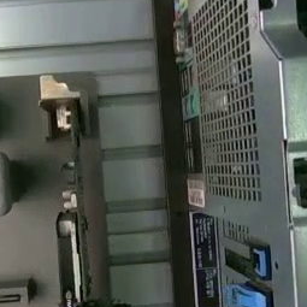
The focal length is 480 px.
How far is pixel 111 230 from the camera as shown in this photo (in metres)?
0.35

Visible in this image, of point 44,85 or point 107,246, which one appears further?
point 107,246

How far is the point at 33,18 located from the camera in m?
0.35

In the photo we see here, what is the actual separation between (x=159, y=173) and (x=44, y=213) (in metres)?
0.09

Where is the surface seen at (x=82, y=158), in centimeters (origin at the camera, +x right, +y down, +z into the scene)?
(-5.2, 0.4, 34.5)

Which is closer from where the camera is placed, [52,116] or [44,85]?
[44,85]

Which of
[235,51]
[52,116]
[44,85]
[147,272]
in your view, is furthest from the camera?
[147,272]

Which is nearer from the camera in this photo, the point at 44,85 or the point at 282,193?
the point at 282,193

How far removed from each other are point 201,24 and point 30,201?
16.7 cm

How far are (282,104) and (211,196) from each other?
110 mm

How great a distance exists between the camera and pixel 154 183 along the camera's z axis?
36.0 cm

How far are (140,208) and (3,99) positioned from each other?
13.0cm

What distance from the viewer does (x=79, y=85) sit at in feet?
1.15

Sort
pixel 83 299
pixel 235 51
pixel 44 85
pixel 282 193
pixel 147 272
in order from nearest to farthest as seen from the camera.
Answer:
1. pixel 282 193
2. pixel 44 85
3. pixel 235 51
4. pixel 83 299
5. pixel 147 272

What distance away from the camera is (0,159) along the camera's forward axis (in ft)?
0.66

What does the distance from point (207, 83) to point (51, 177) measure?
0.428 feet

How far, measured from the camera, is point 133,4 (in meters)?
0.36

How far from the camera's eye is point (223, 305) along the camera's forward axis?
1.140ft

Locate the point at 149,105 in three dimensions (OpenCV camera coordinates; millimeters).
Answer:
(-4, -36, 361)

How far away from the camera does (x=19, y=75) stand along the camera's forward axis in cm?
34.6

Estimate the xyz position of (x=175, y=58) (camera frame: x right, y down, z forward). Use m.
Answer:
(0.014, -0.067, 0.347)

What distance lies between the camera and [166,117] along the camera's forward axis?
0.35 m

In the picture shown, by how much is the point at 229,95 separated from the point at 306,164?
0.07 metres
